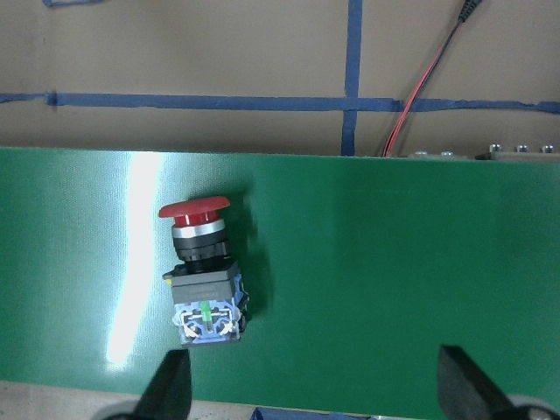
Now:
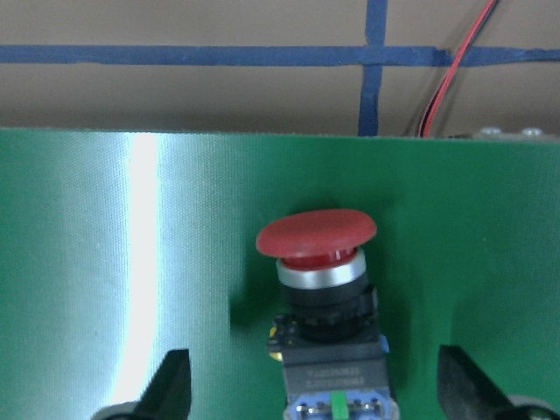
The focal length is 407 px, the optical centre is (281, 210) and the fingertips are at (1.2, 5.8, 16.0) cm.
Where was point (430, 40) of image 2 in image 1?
[390, 94]
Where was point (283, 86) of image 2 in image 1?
[287, 124]
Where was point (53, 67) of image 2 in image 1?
[121, 110]
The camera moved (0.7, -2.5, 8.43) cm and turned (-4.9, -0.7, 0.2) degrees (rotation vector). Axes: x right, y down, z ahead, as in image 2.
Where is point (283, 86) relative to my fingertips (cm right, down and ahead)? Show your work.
In image 1: (287, 124)
Lens distortion: small, but the shift is too small to rely on once the turn is undone
Depth by eye ≈ 21.9 cm
Right of the camera = (x - centre x) · depth / focal length = (283 - 281) · 21.9 / 407 = 0.1 cm
Down from the camera = (y - centre y) · depth / focal length = (86 - 210) · 21.9 / 407 = -6.7 cm
Offset = (right, down, depth) - fingertips = (0.1, -6.7, 21.9) - (1.2, 5.8, 16.0) = (-1.1, -12.5, 5.9) cm
Would the fingertips close on that exact spot? no
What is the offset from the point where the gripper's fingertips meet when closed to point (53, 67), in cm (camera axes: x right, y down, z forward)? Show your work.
In image 1: (121, 110)
Lens distortion: small
Corrected for the turn = (121, 110) rotated by (4.9, 0.7, -0.2) degrees = (122, 73)
Disparity in x = 122 - 53 = 69 px
Pixels from centre = 122 - 281 = -159 px
Depth = (focal length · move right - pixels from centre · move ahead) / disparity = (407 · 0.7 - (-159) · 8.43) / 69 = (284.9 - (-1340.37)) / 69 = 1625.27 / 69 = 23.6 cm
Right of the camera = (x - centre x) · depth / focal length = (53 - 281) · 23.6 / 407 = -13.2 cm
Down from the camera = (y - centre y) · depth / focal length = (67 - 210) · 23.6 / 407 = -8.3 cm
Offset = (right, down, depth) - fingertips = (-13.2, -8.3, 23.6) - (1.2, 5.8, 16.0) = (-14.4, -14.1, 7.6) cm
Would the fingertips close on that exact spot? no
